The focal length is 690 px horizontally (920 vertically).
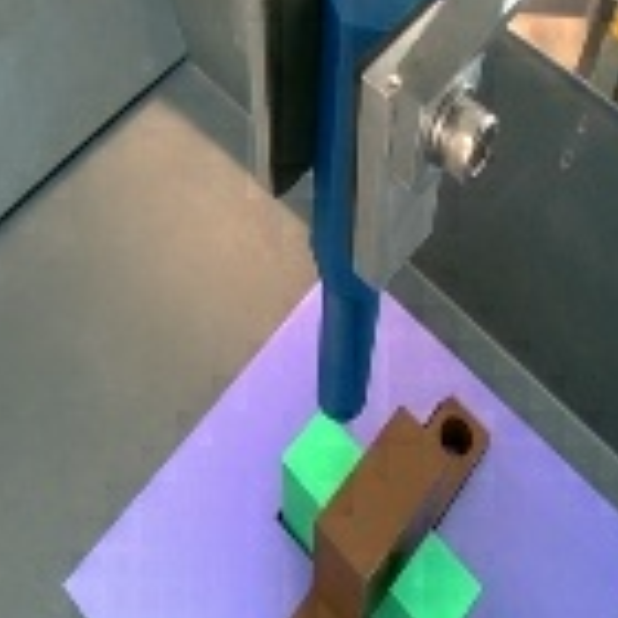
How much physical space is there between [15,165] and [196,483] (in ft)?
0.889

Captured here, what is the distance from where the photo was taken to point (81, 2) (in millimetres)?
559

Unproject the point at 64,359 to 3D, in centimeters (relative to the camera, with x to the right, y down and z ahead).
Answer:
(-17.1, 2.7, 48.0)

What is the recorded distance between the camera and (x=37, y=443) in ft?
1.484

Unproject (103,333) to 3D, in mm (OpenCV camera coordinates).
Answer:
(-146, 13, 490)

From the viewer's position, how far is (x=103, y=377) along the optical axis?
0.475m

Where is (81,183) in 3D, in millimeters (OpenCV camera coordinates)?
(-181, -75, 549)

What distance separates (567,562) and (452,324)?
0.169 metres

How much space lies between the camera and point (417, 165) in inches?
4.63

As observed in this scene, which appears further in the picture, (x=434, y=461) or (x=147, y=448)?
(x=147, y=448)

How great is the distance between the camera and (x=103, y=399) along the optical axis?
18.40 inches

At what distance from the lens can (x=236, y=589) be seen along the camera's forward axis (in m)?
0.360

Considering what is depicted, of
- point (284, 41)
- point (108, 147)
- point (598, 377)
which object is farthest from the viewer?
point (108, 147)

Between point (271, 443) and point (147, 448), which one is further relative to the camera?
point (147, 448)

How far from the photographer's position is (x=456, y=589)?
0.308 metres

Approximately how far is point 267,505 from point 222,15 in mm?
310

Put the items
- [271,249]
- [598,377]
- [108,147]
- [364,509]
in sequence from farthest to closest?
[108,147] > [271,249] > [598,377] > [364,509]

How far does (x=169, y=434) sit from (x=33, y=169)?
208 millimetres

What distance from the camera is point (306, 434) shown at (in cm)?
34.1

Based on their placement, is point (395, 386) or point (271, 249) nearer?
point (395, 386)

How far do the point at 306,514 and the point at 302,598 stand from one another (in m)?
0.039

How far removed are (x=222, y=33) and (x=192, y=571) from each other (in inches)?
13.22

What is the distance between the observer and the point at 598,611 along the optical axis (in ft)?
1.175
